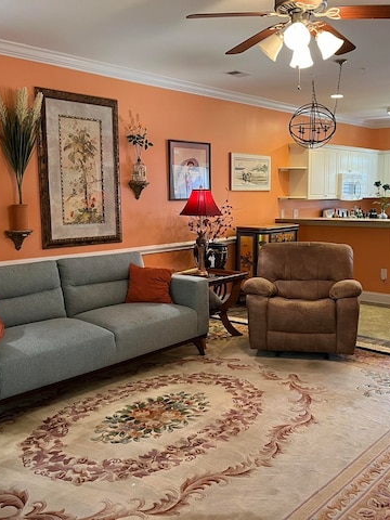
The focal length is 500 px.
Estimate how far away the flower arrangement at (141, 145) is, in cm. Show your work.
Edge pixels: (129, 125), (142, 159)
Real size ≈ 37.6 cm
Apparent size = √((142 − 129)² + (159 − 125)²) = 36 px
Depth = focal length × real size / apparent size = 500 × 37.6 / 36 = 522.2 cm
